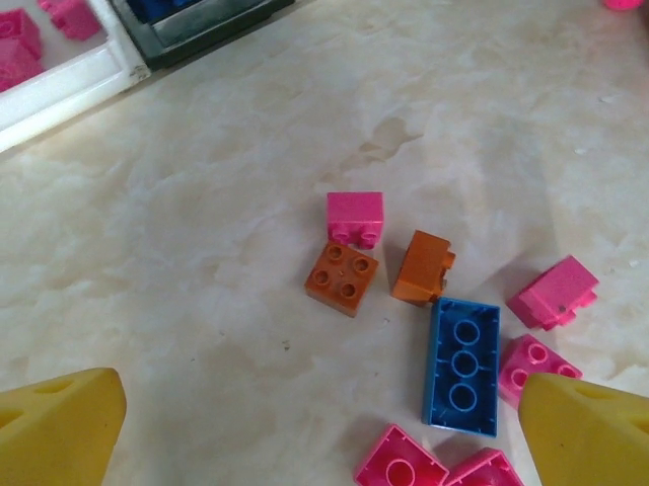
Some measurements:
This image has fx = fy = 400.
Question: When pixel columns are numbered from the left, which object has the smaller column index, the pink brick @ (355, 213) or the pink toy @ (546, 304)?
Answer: the pink brick

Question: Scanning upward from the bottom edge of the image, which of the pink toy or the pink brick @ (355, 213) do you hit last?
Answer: the pink brick

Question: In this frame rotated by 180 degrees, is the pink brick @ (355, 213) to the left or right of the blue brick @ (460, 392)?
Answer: right

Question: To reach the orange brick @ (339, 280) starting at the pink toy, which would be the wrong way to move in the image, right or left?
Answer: right

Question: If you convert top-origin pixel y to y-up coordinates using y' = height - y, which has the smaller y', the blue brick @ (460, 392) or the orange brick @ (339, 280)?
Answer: the blue brick

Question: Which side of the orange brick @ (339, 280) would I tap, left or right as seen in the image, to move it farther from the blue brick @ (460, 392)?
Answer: right

